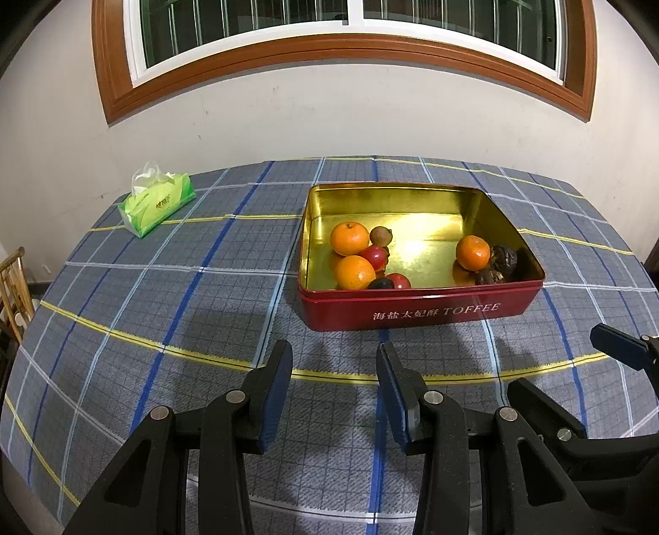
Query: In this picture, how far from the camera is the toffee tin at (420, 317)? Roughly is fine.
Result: 21 cm.
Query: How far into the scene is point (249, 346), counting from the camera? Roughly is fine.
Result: 22 cm.
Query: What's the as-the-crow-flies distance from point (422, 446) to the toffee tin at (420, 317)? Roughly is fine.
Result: 16 cm.
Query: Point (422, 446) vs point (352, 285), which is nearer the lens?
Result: Point (422, 446).
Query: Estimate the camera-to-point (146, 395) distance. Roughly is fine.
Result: 18 cm.
